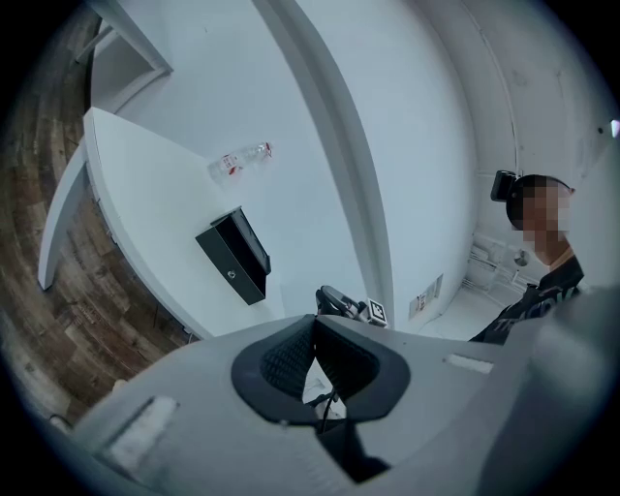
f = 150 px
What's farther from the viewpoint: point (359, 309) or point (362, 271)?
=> Point (362, 271).
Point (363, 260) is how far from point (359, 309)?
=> 70.8 cm.
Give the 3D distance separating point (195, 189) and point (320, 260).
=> 71.0 cm.
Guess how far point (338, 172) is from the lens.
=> 73.8 cm.
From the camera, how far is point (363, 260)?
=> 99.2 cm.
